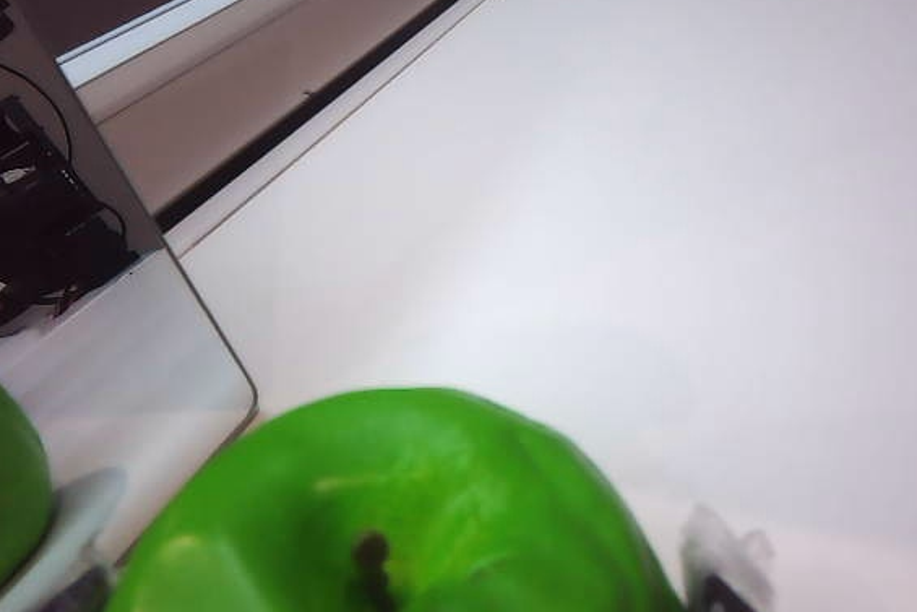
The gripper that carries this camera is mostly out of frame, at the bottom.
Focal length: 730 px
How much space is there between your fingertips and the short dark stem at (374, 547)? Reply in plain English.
The gap between the jaw tips and the short dark stem at (374, 547) is about 7 millimeters.
